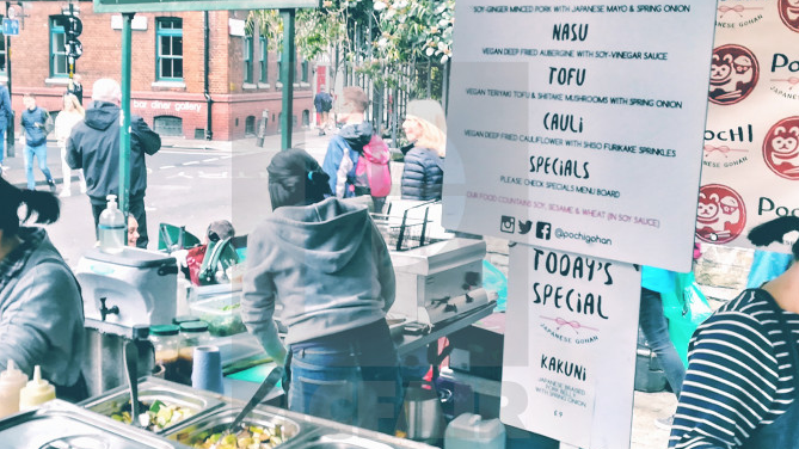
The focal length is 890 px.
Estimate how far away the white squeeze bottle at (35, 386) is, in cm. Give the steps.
Endpoints: (35, 365), (35, 407)
Physical size: about 11.4 cm
Size in the image = 407 - 365 = 42 px
Distance from the camera = focal length * physical size / size in the image = 890 * 11.4 / 42 = 241.6 cm
